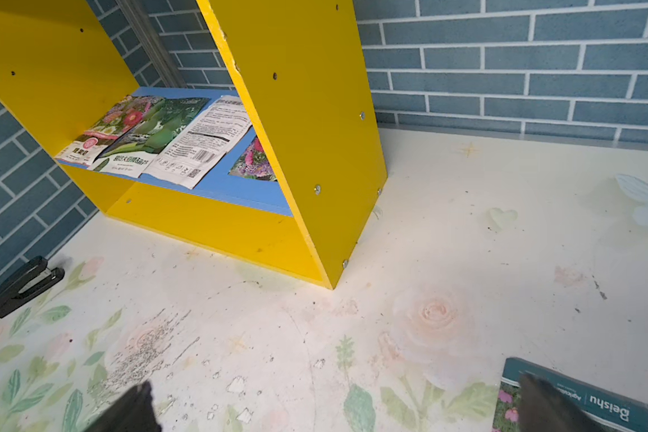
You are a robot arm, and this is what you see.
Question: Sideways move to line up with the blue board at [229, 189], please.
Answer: Left by 4.7 in.

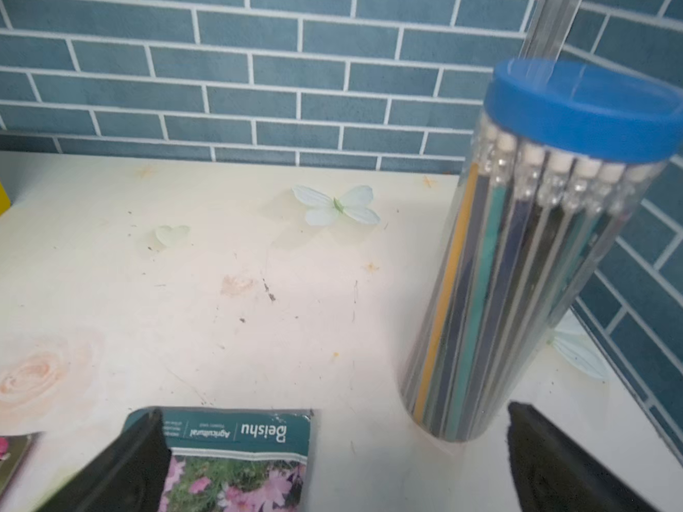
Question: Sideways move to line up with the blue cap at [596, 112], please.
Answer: Right by 3.3 in.

